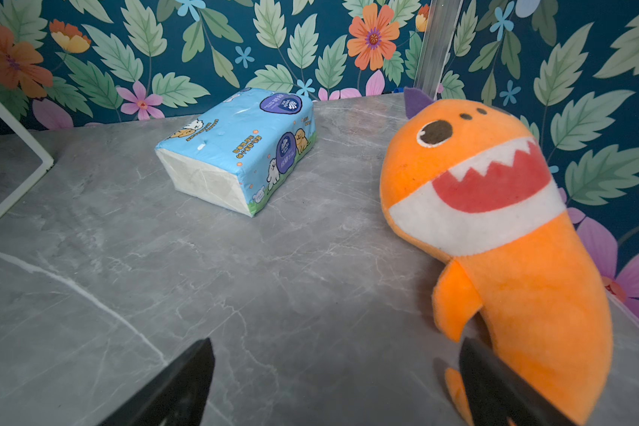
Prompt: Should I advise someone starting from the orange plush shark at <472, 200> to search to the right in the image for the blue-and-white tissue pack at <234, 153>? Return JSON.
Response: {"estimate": "no"}

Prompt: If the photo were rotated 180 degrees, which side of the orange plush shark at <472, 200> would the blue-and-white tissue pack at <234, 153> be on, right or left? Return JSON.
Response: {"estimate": "right"}

